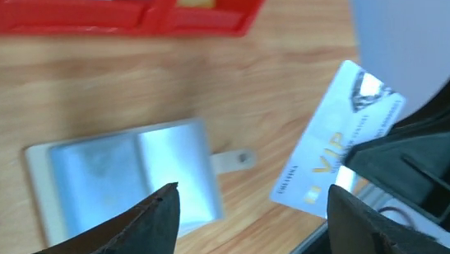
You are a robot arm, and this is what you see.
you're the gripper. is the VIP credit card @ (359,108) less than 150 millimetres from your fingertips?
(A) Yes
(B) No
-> A
